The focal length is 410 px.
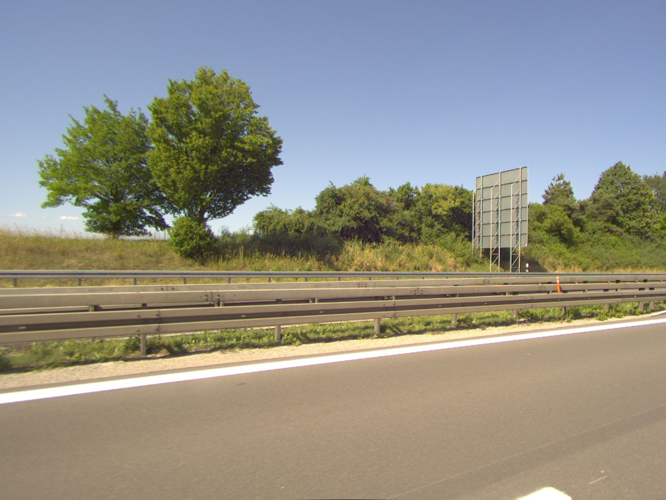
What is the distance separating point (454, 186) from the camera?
123 ft

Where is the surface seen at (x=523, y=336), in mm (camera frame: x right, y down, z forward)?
(3558, 1558, 7504)

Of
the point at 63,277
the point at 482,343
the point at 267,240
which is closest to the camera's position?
the point at 482,343

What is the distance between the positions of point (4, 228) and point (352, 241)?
61.2 feet

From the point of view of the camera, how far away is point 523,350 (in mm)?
6415

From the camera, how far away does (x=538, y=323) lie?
9.23 metres

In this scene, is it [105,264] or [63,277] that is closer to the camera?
[63,277]

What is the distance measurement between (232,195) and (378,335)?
56.1 feet

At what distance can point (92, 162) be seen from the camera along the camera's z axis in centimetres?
2367

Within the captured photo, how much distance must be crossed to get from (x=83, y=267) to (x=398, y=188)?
82.1ft

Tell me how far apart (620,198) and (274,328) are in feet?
197

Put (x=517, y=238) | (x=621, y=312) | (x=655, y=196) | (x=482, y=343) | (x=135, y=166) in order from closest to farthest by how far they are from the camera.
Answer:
(x=482, y=343), (x=621, y=312), (x=135, y=166), (x=517, y=238), (x=655, y=196)

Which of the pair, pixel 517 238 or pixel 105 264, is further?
pixel 517 238

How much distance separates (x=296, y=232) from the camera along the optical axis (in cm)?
2678

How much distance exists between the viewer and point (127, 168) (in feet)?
81.5

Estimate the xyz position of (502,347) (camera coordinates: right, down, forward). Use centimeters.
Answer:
(278, 154, 660)

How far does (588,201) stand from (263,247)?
1856 inches

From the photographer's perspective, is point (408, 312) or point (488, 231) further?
point (488, 231)

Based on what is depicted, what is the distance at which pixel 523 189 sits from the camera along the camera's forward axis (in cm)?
3116

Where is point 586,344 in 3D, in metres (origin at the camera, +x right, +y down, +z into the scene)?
(4.40, 1.57, 6.90)

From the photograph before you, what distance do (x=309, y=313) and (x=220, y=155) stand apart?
55.5 feet

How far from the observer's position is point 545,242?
135 ft

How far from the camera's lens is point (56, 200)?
81.1 ft
